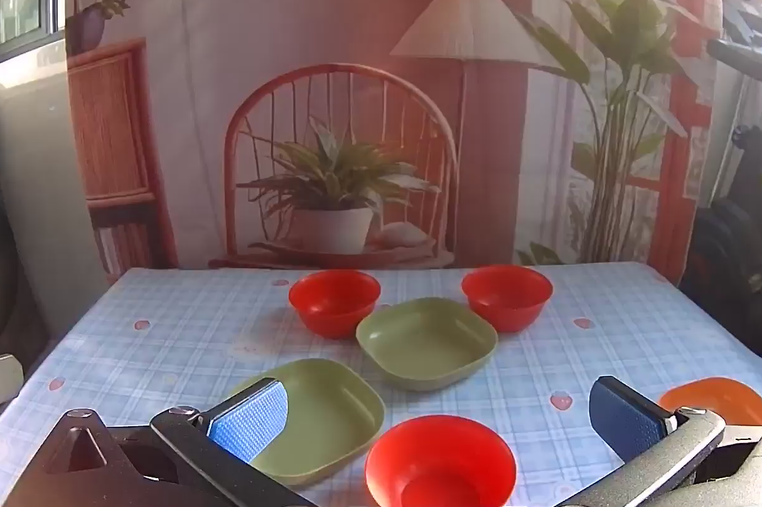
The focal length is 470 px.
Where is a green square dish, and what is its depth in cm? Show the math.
Location: (426, 343)
Edges: (371, 359), (491, 326)
Size in the image = √((491 - 371)² + (359 - 326)²) = 124 px
Real size ≈ 14.6 cm
Depth = focal length × real size / size in the image = 470 × 14.6 / 124 = 55.3 cm
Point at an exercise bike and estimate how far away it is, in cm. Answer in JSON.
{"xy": [743, 275], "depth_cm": 83.6}
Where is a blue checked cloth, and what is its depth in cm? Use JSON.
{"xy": [164, 340], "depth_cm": 55.6}
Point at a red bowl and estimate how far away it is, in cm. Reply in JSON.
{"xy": [429, 462], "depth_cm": 39.1}
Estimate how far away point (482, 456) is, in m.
0.378
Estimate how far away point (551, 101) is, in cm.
75.8
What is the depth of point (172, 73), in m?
0.667
